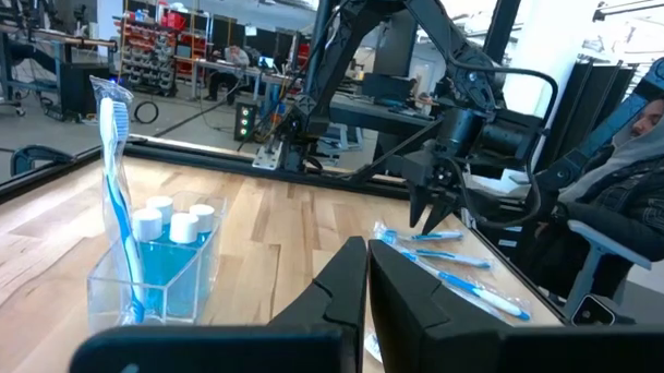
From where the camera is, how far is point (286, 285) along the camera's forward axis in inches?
16.85

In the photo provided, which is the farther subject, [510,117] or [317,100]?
[317,100]

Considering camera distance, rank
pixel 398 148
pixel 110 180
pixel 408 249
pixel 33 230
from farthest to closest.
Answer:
pixel 398 148, pixel 408 249, pixel 33 230, pixel 110 180

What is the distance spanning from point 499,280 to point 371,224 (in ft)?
0.749

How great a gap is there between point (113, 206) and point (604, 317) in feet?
1.693

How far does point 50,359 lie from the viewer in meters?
0.282

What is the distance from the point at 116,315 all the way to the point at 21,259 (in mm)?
177

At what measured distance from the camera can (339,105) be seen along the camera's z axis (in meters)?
1.140

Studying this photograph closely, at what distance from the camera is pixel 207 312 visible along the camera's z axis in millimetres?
363

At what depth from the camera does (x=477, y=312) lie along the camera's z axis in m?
0.062

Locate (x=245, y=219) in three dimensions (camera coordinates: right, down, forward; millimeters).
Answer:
(-138, 54, 568)

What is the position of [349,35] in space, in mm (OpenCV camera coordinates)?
(30, -260, 609)

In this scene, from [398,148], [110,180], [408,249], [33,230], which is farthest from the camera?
[398,148]

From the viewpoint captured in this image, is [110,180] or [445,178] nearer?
[110,180]

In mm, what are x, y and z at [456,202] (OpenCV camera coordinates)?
(189, 24, 536)

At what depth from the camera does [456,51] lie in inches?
19.70

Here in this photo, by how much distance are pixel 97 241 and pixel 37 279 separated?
0.084m

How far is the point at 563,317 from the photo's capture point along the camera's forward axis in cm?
45.4

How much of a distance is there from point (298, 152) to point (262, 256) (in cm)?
33.1

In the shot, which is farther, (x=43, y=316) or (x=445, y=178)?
(x=445, y=178)

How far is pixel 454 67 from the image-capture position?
0.499 m

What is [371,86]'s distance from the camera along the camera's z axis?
142.8 cm

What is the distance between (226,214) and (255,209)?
5.5 centimetres
